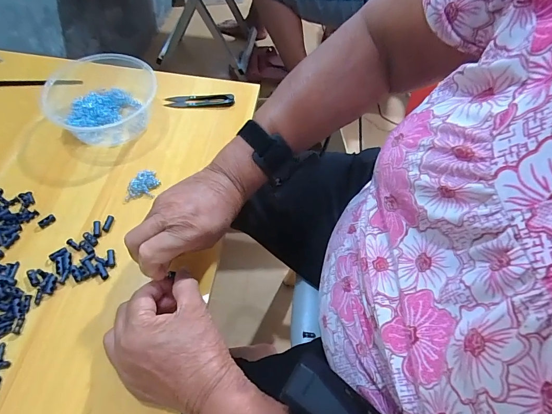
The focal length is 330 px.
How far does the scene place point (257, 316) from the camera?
829 millimetres

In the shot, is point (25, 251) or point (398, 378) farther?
point (25, 251)

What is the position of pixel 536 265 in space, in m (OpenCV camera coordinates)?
(0.114, 0.026, 0.154)

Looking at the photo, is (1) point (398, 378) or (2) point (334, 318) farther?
(2) point (334, 318)

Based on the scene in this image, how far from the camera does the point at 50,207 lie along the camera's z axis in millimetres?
369

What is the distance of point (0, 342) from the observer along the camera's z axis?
0.958 ft

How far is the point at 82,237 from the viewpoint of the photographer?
0.352 m

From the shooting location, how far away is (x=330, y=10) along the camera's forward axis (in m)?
0.949

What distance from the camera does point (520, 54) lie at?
0.191 m

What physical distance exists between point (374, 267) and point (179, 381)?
17.3 cm

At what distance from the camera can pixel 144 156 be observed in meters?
0.431

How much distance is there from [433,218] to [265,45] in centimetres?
137.5

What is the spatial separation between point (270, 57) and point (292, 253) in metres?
1.095

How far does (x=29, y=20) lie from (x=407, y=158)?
0.910m

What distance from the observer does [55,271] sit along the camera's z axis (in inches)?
12.96

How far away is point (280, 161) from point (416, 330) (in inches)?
7.80

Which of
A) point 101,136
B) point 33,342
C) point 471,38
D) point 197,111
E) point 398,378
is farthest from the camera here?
point 197,111

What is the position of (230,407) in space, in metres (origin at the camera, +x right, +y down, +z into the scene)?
(-0.033, 0.144, 0.233)

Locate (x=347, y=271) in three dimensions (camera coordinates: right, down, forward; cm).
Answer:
(6.5, 6.0, 31.0)

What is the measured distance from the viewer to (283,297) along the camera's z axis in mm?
845

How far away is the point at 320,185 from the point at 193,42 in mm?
1193

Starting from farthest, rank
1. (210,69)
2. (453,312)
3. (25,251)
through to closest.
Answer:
(210,69) > (25,251) > (453,312)

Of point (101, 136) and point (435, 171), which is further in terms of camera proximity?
point (101, 136)
